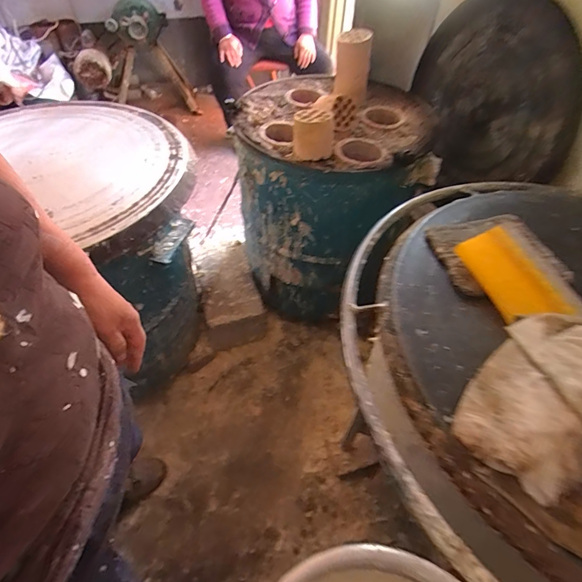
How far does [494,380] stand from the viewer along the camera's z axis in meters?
0.42

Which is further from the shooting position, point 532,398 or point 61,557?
point 532,398

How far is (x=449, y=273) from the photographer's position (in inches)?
22.61

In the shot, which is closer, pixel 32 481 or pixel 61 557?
pixel 32 481

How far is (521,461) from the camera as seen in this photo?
0.37 meters

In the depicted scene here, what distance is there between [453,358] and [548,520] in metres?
0.17

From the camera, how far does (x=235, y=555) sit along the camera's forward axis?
3.356ft

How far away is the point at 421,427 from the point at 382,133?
0.86 m

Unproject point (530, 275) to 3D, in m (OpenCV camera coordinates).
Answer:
(0.349, -0.026, 0.556)

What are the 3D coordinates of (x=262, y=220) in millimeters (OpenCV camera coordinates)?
(-87, -217, 1113)

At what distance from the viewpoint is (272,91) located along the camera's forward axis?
1.17 meters

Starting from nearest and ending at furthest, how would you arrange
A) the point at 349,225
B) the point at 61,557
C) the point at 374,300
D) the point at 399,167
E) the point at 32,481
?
the point at 32,481 → the point at 61,557 → the point at 374,300 → the point at 399,167 → the point at 349,225

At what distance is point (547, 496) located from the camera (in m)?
0.37

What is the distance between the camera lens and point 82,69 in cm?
199.3

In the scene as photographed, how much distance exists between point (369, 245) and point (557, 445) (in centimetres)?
38.2

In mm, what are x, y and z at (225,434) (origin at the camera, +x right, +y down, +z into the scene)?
(-200, 429, 1196)

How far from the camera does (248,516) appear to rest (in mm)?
1071

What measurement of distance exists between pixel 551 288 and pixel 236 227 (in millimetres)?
1390

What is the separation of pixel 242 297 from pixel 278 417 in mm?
394

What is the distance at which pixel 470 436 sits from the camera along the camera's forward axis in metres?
0.41

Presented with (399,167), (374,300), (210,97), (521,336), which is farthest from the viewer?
(210,97)

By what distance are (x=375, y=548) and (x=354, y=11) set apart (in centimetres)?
262.6

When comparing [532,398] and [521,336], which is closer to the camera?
[532,398]
